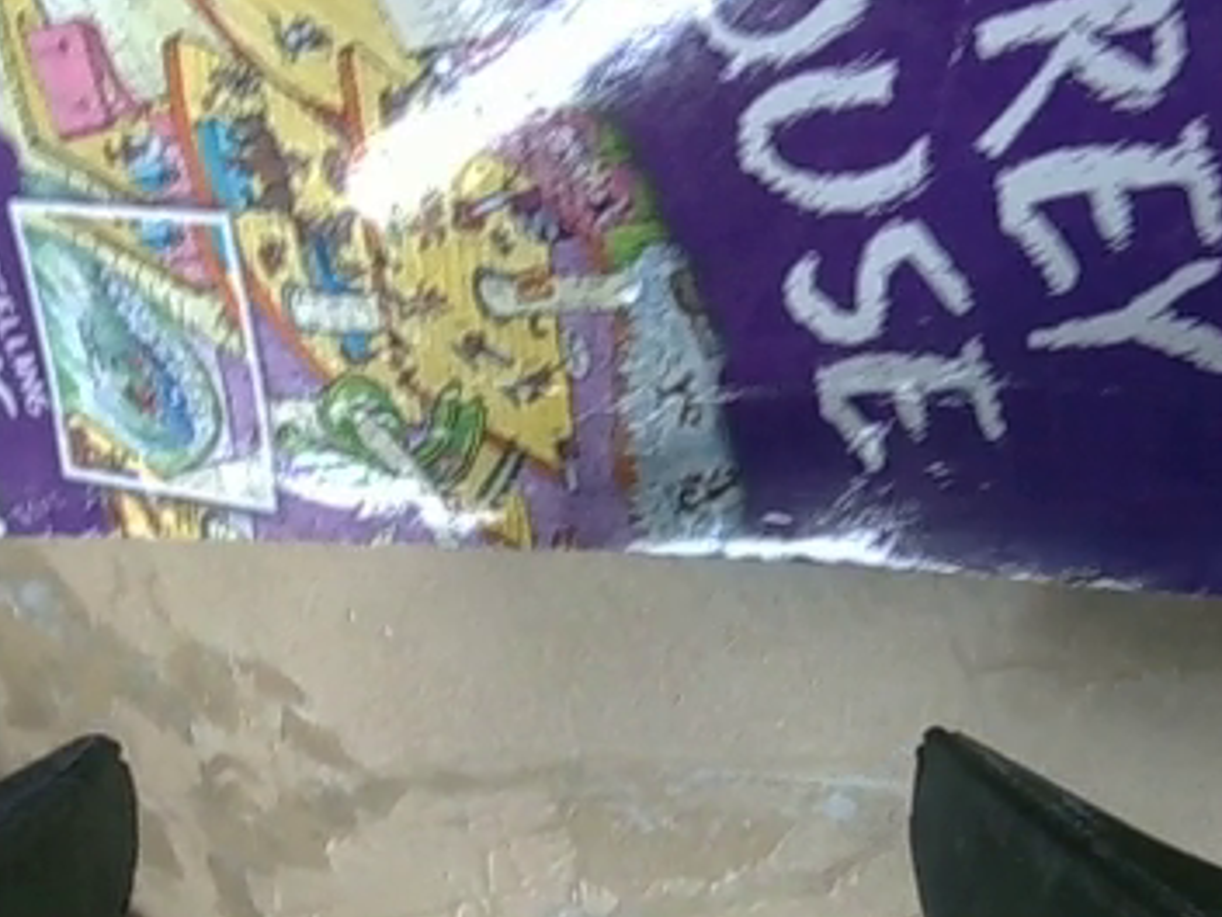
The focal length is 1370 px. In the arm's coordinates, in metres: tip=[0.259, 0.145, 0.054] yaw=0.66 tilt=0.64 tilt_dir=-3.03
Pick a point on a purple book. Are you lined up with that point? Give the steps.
Purple book: at (647, 147)
Going straight down, the gripper lands at: (697, 593)
Error right in the image ~ 0.002 m
Error up in the image ~ 0.063 m
Image right, in the arm's axes = (cos(yaw), sin(yaw)) = (cos(0.66), sin(0.66)) = (0.790, 0.613)
Image up, in the arm's axes = (-sin(yaw), cos(yaw)) = (-0.613, 0.790)
Move = error right * image right + error up * image up = 0.002 * (0.790, 0.613) + 0.063 * (-0.613, 0.790) = (-0.037, 0.051) m
New position = tip + move = (0.259, 0.145) + (-0.037, 0.051) = (0.222, 0.196) m
Length of the move = sqrt((-0.037)**2 + 0.051**2) = 0.063 m
Lined up (within 0.02 m)? 0.063 >= 0.02, so no
